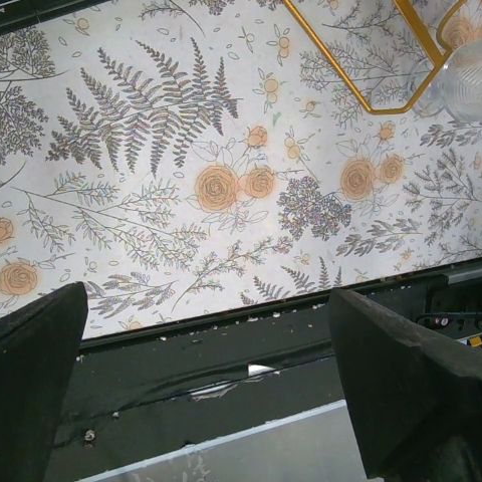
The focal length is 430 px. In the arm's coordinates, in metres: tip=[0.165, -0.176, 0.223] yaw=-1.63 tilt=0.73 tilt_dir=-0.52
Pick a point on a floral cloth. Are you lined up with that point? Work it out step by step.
Floral cloth: pixel (135, 150)
Spot straight below the gripper: (110, 212)
Offset right in the picture ~ 0.020 m
Offset up in the picture ~ 0.048 m
Picture right, in the arm's axes = (cos(yaw), sin(yaw)) = (cos(-1.63), sin(-1.63)) = (-0.059, -0.998)
Picture up, in the arm's axes = (-sin(yaw), cos(yaw)) = (0.998, -0.059)
Move = offset right * picture right + offset up * picture up = 0.020 * (-0.059, -0.998) + 0.048 * (0.998, -0.059) = (0.047, -0.023) m
Goal = tip + move = (0.165, -0.176) + (0.047, -0.023) = (0.212, -0.199) m
Distance to move = sqrt(0.047**2 + (-0.023)**2) = 0.052 m
Lined up (within 0.02 m)? 0.052 >= 0.02, so no
